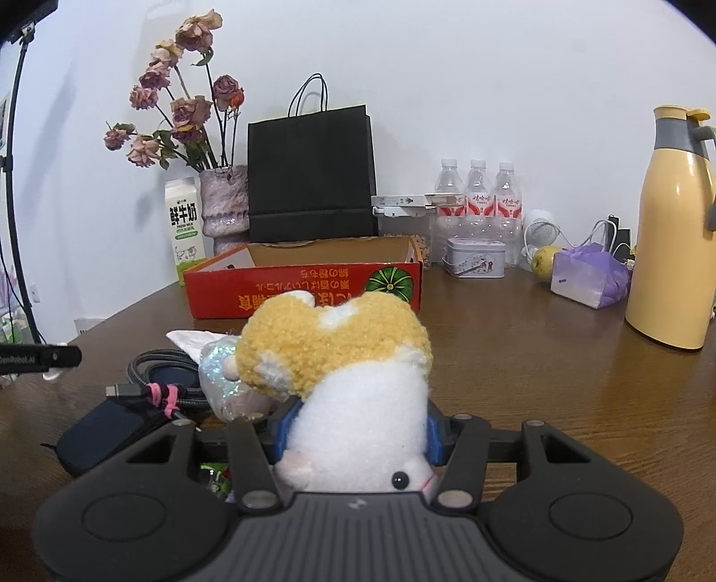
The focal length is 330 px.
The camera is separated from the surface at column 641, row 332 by 32.4 cm.
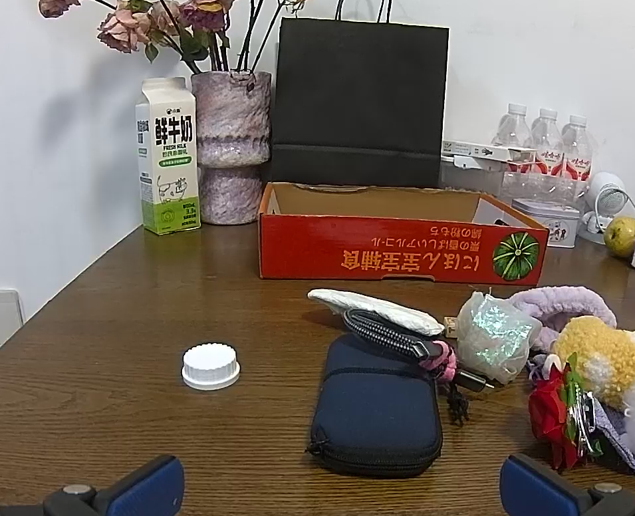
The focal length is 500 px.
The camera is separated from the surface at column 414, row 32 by 68.0 cm.
